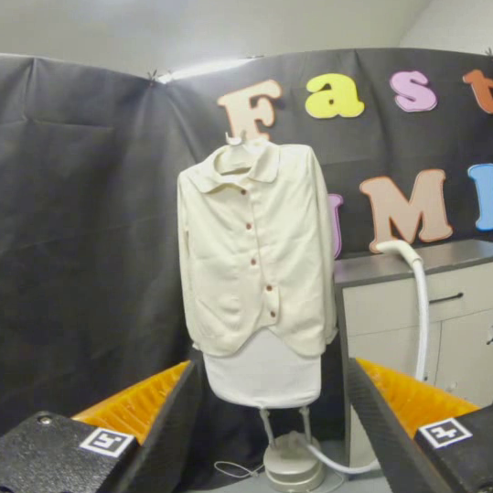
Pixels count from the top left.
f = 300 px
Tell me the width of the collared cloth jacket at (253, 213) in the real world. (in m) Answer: I'd put it at 0.422 meters.
